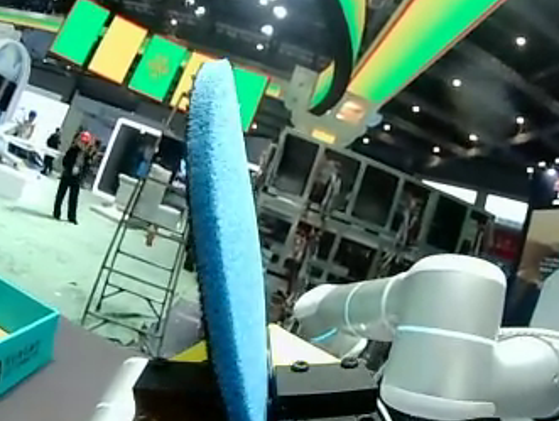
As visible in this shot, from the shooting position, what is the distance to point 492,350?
30.9 cm

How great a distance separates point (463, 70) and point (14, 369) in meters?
7.006

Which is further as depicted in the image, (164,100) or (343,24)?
(164,100)

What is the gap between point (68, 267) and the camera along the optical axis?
3422 millimetres

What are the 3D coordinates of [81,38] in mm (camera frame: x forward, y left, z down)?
(5716, 3919, -3392)

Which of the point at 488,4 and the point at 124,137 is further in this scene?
the point at 124,137

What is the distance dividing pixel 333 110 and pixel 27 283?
244.54 inches

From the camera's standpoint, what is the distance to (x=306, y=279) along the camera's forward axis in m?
2.401

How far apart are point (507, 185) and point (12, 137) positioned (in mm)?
9607

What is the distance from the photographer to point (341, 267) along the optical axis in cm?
247.8

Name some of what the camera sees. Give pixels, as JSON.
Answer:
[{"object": "insole", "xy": [227, 283]}]

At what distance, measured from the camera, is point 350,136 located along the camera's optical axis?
7.140 m

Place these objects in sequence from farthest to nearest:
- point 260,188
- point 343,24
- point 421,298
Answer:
1. point 343,24
2. point 260,188
3. point 421,298

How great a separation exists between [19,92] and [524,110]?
9518 mm

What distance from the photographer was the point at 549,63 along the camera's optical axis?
4399mm

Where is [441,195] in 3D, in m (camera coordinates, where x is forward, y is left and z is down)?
(2.439, -1.190, -0.104)

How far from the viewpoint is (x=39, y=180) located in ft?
17.003

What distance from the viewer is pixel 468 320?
0.308 metres
